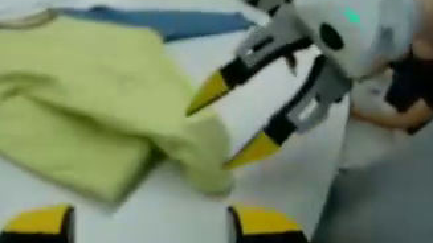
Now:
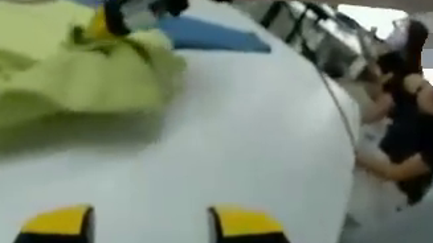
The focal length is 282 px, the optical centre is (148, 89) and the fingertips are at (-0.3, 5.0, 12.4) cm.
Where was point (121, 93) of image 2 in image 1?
[130, 94]
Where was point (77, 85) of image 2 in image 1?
[91, 92]
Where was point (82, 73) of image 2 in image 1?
[93, 80]
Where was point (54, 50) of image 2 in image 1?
[65, 64]
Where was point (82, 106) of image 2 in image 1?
[96, 108]
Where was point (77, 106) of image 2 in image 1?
[92, 109]
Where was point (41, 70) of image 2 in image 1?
[57, 84]
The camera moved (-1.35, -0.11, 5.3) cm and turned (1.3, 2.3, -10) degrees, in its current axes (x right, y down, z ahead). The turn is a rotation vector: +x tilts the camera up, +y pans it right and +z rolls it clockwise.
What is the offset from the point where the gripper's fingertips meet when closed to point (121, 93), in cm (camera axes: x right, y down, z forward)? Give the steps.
Same point in image 1: (130, 94)
Lens distortion: small
Corrected for the turn = (130, 94) rotated by (-1.3, -2.3, 10) degrees = (117, 96)
Shift in x = 117 - 121 = -4 px, too small to triangulate
Depth ≈ 23.0 cm
Right of the camera = (x - centre x) * depth / focal length = (121 - 148) * 23.0 / 282 = -2.2 cm
Down from the camera = (y - centre y) * depth / focal length = (93 - 89) * 23.0 / 282 = 0.3 cm
Offset = (right, down, depth) - fingertips = (-2.2, 0.3, 23.0) - (-0.3, 5.0, 12.4) = (-1.9, -4.7, 10.6) cm
Is that point where the fingertips would close? no
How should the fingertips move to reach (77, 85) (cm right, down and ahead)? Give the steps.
Same point in image 1: (91, 92)
Lens distortion: small
Corrected for the turn = (91, 92) rotated by (-1.3, -2.3, 10) degrees = (79, 87)
Shift in x = 79 - 77 = 2 px, too small to triangulate
Depth ≈ 21.5 cm
Right of the camera = (x - centre x) * depth / focal length = (77 - 148) * 21.5 / 282 = -5.4 cm
Down from the camera = (y - centre y) * depth / focal length = (85 - 89) * 21.5 / 282 = -0.3 cm
Offset = (right, down, depth) - fingertips = (-5.4, -0.3, 21.5) - (-0.3, 5.0, 12.4) = (-5.1, -5.3, 9.1) cm
Is that point where the fingertips would close? no
